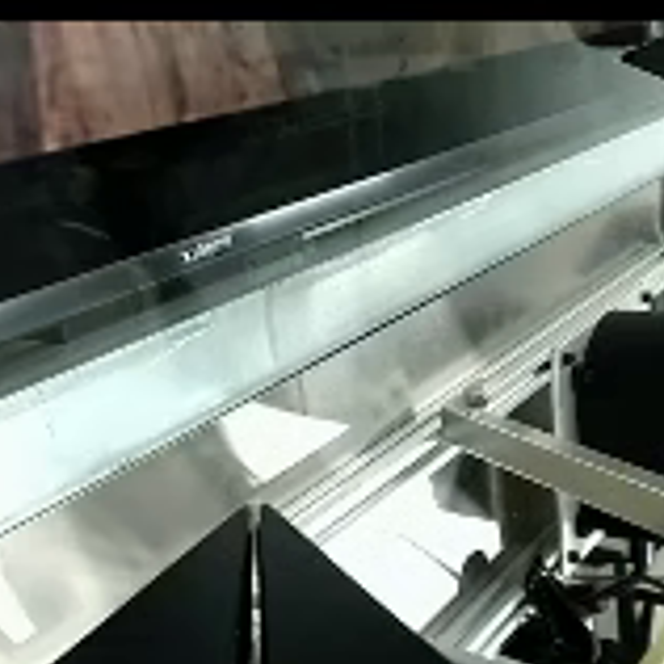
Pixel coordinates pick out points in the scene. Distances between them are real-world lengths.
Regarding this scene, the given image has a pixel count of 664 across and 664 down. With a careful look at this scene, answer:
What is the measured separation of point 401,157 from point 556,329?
0.173m

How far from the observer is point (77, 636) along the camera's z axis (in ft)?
1.079

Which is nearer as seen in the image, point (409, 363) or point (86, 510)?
point (86, 510)

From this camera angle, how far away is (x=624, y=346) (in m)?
0.608

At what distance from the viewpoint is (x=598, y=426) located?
2.003 feet

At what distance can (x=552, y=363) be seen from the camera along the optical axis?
0.584m

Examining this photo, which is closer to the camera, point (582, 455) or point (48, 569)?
point (48, 569)

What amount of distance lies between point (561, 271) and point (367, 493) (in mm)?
245

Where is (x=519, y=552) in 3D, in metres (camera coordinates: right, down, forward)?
(0.109, 0.129, 0.592)

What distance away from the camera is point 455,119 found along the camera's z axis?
52.0 centimetres

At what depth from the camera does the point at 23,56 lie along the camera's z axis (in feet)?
0.957

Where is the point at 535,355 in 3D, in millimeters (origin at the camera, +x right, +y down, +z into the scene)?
(112, 13, 568)

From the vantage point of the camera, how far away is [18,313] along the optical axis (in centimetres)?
30.2

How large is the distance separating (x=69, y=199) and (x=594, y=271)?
1.416ft

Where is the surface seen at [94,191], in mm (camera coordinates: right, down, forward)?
(-76, -45, 320)

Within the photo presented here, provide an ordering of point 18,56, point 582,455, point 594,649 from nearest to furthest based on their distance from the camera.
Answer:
point 18,56 → point 582,455 → point 594,649

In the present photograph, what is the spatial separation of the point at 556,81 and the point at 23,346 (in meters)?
0.400

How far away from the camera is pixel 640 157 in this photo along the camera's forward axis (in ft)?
2.325

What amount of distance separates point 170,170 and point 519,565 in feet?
1.149

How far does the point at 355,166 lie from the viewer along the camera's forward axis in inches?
17.35

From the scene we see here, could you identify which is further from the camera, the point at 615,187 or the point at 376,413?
the point at 615,187

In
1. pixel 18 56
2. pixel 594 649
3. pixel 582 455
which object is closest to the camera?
pixel 18 56

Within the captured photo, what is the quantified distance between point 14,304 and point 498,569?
36.1 cm
